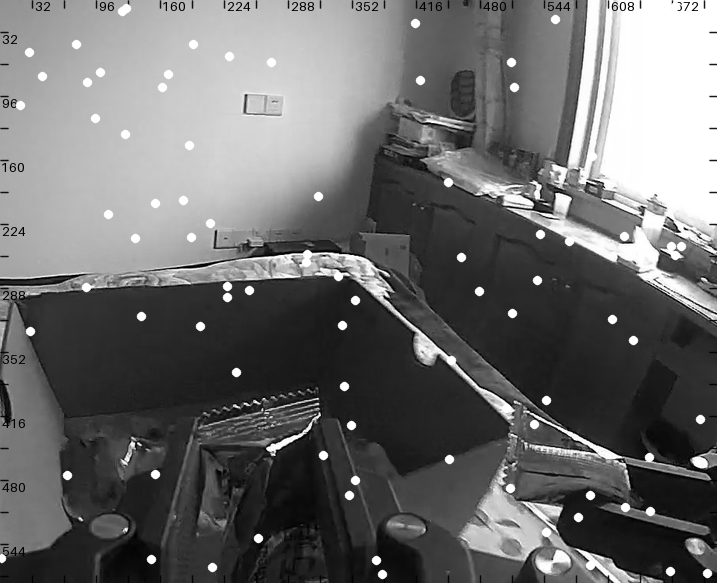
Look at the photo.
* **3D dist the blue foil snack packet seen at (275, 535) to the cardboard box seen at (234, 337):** 33 cm
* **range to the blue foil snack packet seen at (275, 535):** 10 cm
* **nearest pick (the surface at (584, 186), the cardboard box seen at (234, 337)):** The cardboard box seen at (234, 337)
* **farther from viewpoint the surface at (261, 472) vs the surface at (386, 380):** The surface at (386, 380)
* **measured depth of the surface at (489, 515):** 38 cm
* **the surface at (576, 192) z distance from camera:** 175 cm
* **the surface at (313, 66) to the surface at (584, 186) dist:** 122 cm
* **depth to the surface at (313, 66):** 194 cm
